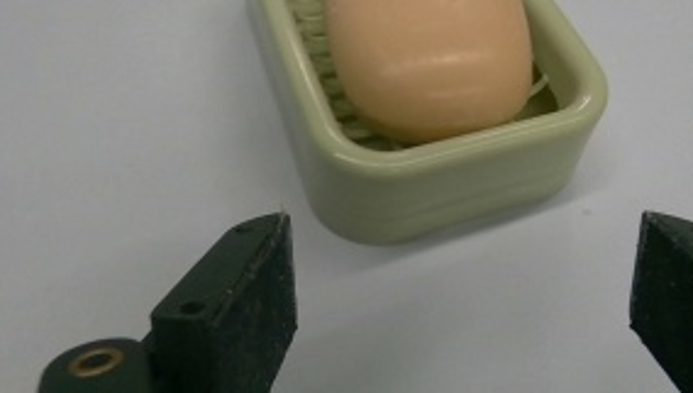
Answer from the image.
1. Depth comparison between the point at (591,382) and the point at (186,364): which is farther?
the point at (591,382)
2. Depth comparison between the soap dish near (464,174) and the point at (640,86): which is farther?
the point at (640,86)
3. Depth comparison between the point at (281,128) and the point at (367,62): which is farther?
the point at (281,128)
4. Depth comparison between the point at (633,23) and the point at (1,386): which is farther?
the point at (633,23)
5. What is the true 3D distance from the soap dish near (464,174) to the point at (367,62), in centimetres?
3.8 cm
